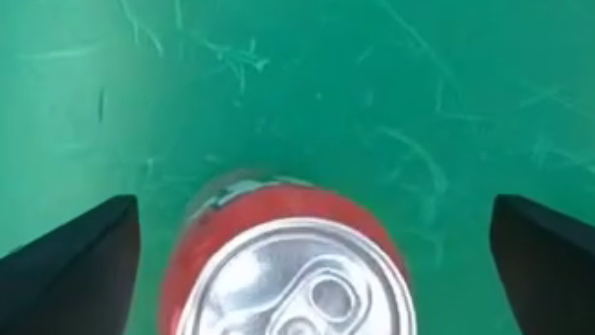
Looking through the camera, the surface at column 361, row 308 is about 14.9 centimetres away.
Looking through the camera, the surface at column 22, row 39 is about 24.4 centimetres away.
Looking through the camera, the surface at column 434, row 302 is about 28.5 centimetres away.
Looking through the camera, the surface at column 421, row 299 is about 28.4 centimetres away.
